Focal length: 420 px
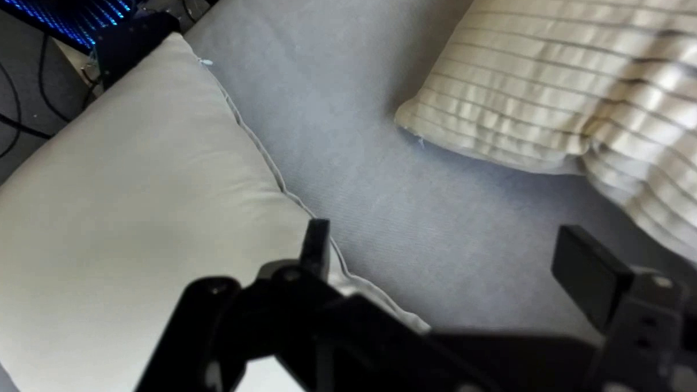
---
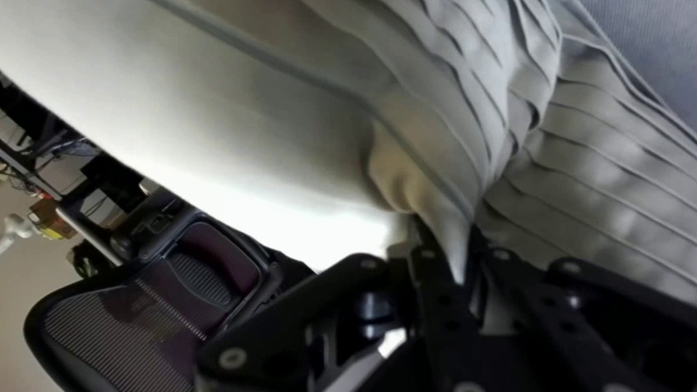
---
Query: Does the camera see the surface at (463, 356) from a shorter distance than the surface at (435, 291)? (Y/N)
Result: Y
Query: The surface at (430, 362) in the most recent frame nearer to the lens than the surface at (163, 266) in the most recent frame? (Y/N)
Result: Y
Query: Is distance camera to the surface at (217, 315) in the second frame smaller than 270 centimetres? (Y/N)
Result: Y
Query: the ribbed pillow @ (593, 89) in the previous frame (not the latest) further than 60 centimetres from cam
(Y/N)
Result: N
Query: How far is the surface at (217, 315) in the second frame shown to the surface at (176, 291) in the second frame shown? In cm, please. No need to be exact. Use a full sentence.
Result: The distance separating the surface at (217, 315) in the second frame shown and the surface at (176, 291) in the second frame shown is roughly 15 centimetres.
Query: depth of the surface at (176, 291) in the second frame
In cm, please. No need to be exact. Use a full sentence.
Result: In camera coordinates, the surface at (176, 291) in the second frame has a depth of 133 centimetres.
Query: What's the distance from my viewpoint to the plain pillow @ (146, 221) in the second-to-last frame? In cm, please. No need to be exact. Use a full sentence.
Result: Measured from the camera, the plain pillow @ (146, 221) in the second-to-last frame is 29 centimetres away.
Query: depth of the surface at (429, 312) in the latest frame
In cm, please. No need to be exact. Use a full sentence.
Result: The camera is separated from the surface at (429, 312) in the latest frame by 9 centimetres.
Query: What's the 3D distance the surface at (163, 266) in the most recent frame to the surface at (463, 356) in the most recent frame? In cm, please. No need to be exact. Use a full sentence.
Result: The straight-line distance between the surface at (163, 266) in the most recent frame and the surface at (463, 356) in the most recent frame is 142 centimetres.
